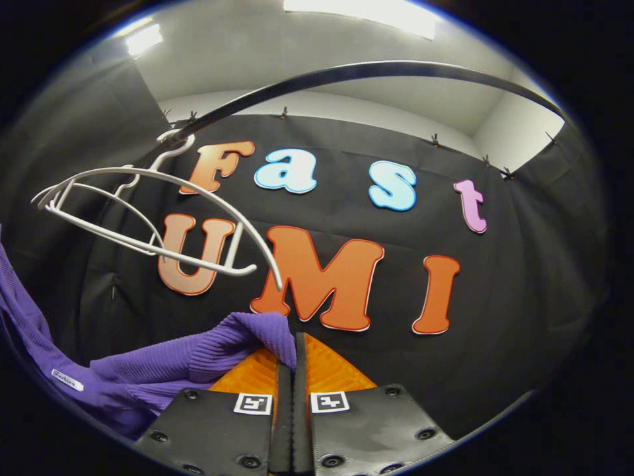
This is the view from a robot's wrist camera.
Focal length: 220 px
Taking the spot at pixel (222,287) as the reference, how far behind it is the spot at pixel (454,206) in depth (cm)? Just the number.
13.9
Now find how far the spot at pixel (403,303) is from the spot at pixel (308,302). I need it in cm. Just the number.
29.5
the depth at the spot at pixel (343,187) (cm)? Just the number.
76.4
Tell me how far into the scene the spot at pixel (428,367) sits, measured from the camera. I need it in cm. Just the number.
49.2
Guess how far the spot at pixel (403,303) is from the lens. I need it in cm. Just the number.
58.8
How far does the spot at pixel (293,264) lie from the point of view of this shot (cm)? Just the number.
63.2
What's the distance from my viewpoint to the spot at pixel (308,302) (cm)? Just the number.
58.5
